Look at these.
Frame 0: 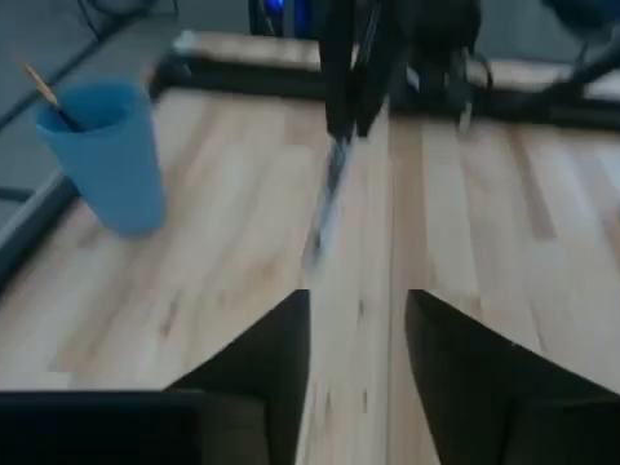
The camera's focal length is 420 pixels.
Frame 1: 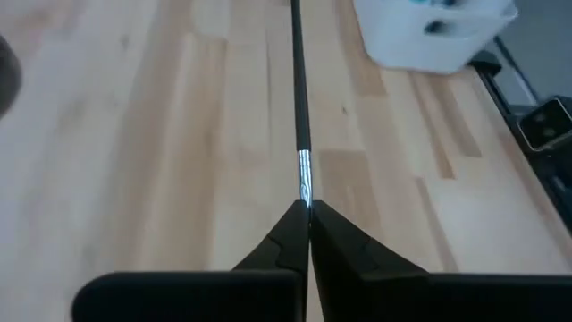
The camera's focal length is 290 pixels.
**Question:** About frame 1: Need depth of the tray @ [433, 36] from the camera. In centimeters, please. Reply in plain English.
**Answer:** Roughly 30.3cm from the viewpoint.

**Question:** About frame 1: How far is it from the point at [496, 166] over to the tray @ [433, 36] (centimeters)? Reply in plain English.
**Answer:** It's about 15.0cm.

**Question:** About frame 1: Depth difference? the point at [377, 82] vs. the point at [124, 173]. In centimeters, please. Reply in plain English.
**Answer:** Looks like 10.5cm.

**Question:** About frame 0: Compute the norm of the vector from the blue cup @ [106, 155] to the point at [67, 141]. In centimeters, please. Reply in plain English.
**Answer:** It's about 2.6cm.

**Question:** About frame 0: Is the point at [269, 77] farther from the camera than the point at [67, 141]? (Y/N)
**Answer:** Y

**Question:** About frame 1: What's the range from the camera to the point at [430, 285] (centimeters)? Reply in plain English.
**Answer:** I'd say 3.6cm.

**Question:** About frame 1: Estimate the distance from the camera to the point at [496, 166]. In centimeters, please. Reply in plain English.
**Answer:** Estimated at 29.3cm.

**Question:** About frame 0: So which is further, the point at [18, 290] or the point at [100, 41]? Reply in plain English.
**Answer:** The point at [100, 41].

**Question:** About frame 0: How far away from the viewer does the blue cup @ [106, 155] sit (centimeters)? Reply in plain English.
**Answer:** Roughly 32.3cm from the viewpoint.

